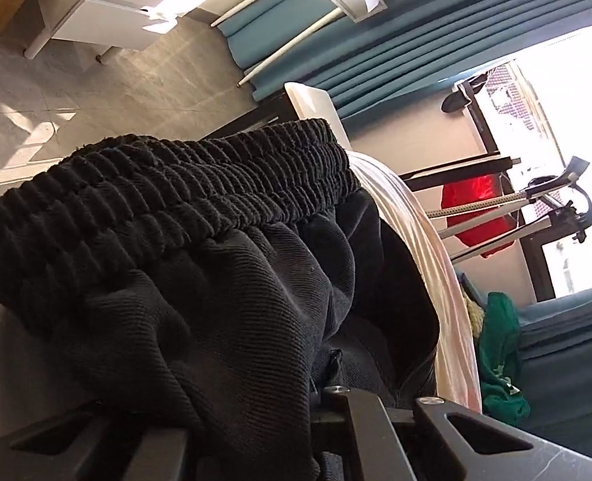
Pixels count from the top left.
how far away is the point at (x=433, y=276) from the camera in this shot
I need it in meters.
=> 0.73 m.
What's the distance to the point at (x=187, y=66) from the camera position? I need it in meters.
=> 1.73 m.
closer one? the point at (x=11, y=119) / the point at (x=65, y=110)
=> The point at (x=11, y=119).
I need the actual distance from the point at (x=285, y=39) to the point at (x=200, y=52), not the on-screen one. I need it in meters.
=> 0.42 m.
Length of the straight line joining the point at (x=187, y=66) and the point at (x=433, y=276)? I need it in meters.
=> 1.46 m.
